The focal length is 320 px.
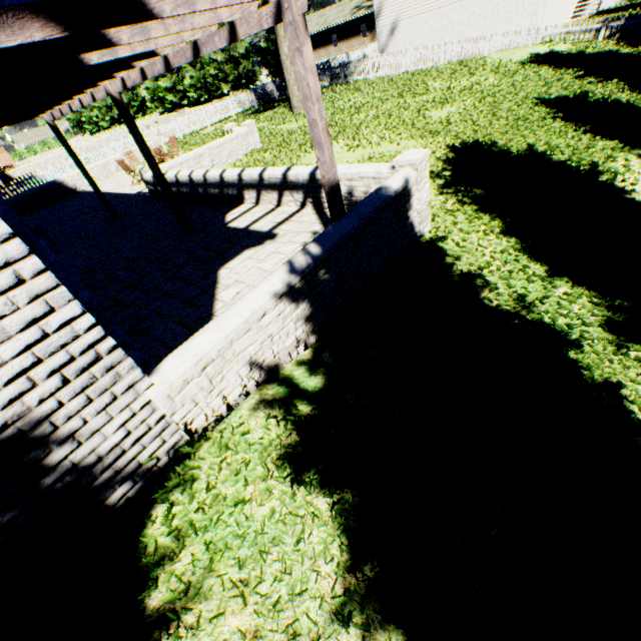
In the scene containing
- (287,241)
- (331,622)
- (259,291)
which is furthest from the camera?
(287,241)

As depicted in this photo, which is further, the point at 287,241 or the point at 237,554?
the point at 287,241

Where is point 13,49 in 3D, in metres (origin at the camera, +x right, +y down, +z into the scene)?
(-2.27, -2.01, 2.37)

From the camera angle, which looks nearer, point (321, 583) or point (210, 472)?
point (321, 583)

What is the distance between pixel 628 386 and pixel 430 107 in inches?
505

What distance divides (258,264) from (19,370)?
398 centimetres

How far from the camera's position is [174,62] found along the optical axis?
178 inches

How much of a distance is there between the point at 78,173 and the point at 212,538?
21.8 metres

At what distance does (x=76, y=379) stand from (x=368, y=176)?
5.20m

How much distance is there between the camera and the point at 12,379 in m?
2.02

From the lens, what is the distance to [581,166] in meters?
7.46

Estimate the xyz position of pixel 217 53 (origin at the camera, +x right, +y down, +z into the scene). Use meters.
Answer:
(-10.60, -27.56, 33.09)

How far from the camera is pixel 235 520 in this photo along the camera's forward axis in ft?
8.09

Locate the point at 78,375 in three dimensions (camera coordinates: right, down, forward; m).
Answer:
(-1.73, 0.39, 2.29)

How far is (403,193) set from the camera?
4.97m

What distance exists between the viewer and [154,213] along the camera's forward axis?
10.0 meters

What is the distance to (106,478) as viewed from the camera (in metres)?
2.65

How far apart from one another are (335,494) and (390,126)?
12.7 metres

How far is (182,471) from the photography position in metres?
2.89

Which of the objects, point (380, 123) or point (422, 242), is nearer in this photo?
point (422, 242)

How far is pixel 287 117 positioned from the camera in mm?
18641

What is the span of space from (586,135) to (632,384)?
852cm

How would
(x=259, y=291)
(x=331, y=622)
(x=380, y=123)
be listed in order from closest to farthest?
(x=331, y=622) → (x=259, y=291) → (x=380, y=123)
